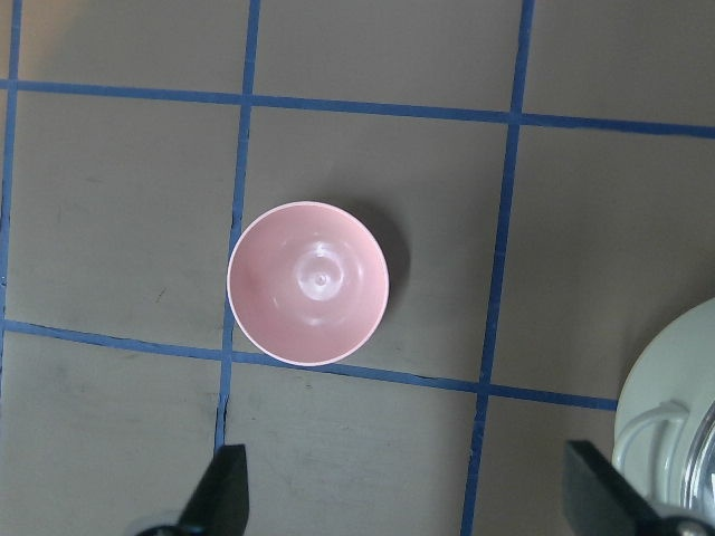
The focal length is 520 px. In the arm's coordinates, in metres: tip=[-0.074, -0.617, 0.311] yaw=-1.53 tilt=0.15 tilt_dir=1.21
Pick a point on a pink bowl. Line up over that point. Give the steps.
Pink bowl: at (306, 281)
Going straight down, the gripper lands at: (420, 317)
Offset right in the image ≈ -0.103 m
Offset up in the image ≈ 0.032 m
Image right, in the arm's axes = (cos(yaw), sin(yaw)) = (cos(-1.53), sin(-1.53)) = (0.041, -0.999)
Image up, in the arm's axes = (-sin(yaw), cos(yaw)) = (0.999, 0.041)
Move = offset right × image right + offset up × image up = -0.103 × (0.041, -0.999) + 0.032 × (0.999, 0.041) = (0.028, 0.104) m
New position = tip + move = (-0.074, -0.617) + (0.028, 0.104) = (-0.046, -0.513) m
Distance to move = √(0.028² + 0.104²) = 0.108 m
Lined up already (within 0.02 m)? 0.108 ≥ 0.02, so no
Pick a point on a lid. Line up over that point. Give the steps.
Lid: at (698, 485)
Going straight down, the gripper lands at: (420, 317)
Offset right in the image ≈ 0.173 m
Offset up in the image ≈ -0.084 m
Image right, in the arm's axes = (cos(yaw), sin(yaw)) = (cos(-1.53), sin(-1.53)) = (0.041, -0.999)
Image up, in the arm's axes = (-sin(yaw), cos(yaw)) = (0.999, 0.041)
Move = offset right × image right + offset up × image up = 0.173 × (0.041, -0.999) + (-0.084) × (0.999, 0.041) = (-0.077, -0.176) m
New position = tip + move = (-0.074, -0.617) + (-0.077, -0.176) = (-0.151, -0.793) m
Distance to move = √((-0.077)² + (-0.176)²) = 0.192 m
Lined up already (within 0.02 m)? 0.192 ≥ 0.02, so no
